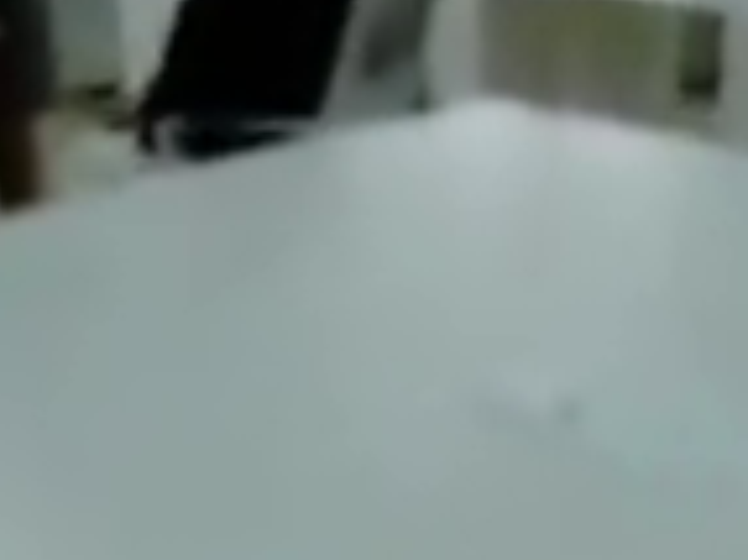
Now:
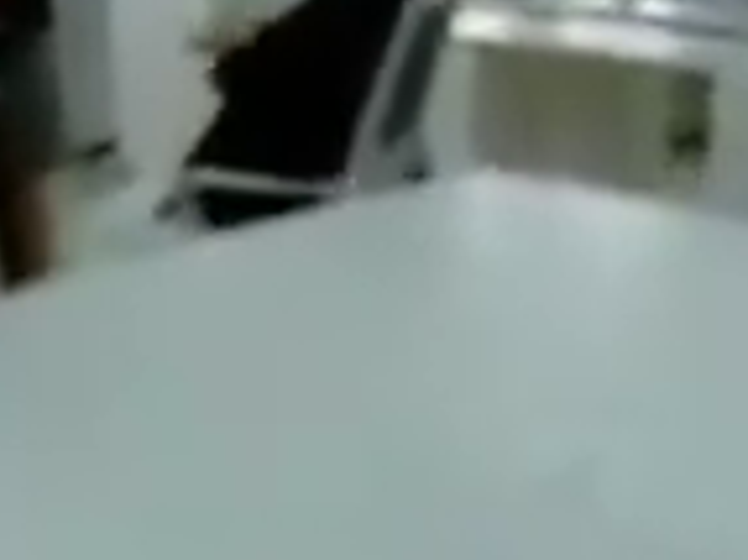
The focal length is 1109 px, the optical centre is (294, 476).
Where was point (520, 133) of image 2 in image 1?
[530, 70]
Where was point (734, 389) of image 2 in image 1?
[745, 328]
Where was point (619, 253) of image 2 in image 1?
[626, 188]
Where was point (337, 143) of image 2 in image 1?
[318, 72]
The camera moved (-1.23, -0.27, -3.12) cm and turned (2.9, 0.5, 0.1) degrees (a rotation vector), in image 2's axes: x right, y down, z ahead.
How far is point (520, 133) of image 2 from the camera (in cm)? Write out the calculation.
Match in image 1: (530, 70)
Lens distortion: too large to triangulate
Estimated depth ~ 334.4 cm
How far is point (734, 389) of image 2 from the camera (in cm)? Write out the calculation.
Match in image 1: (745, 328)
Lens distortion: too large to triangulate
Estimated depth ~ 61.8 cm
